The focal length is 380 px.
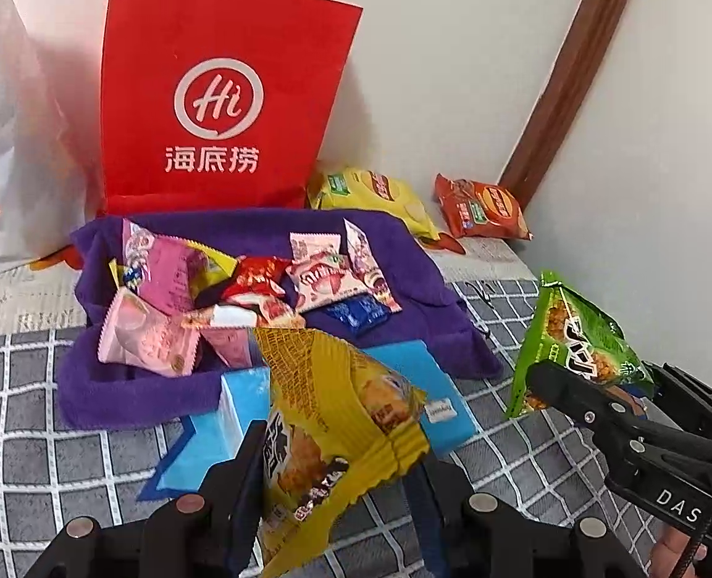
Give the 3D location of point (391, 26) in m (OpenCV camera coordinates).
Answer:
(0.052, -0.359, 0.424)

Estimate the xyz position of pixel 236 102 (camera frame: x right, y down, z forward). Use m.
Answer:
(-0.110, -0.181, 0.319)

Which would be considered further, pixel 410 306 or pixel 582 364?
pixel 410 306

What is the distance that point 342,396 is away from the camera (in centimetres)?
7.9

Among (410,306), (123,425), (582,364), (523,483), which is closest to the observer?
(582,364)

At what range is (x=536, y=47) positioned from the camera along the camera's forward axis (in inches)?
20.37

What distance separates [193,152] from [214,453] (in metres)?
0.281

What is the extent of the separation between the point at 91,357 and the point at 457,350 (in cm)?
30.2

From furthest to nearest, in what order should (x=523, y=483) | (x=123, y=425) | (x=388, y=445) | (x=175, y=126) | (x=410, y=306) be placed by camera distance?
(x=410, y=306) → (x=175, y=126) → (x=523, y=483) → (x=123, y=425) → (x=388, y=445)

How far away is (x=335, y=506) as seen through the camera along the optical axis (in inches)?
2.77

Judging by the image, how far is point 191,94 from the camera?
29.4cm

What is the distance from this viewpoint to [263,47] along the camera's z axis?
0.287m

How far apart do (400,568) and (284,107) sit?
1.323 feet

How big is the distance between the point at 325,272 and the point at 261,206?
12.2cm

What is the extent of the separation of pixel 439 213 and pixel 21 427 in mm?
635

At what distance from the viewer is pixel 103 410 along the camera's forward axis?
0.197 meters

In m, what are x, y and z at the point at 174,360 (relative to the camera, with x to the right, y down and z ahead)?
(-0.123, 0.046, 0.233)

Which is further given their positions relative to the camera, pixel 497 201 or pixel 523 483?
pixel 497 201

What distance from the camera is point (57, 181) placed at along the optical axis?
27.0 centimetres

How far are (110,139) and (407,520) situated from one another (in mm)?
413

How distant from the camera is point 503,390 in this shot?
35.2cm

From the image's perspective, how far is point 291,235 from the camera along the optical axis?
410mm

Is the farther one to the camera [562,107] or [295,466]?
[562,107]
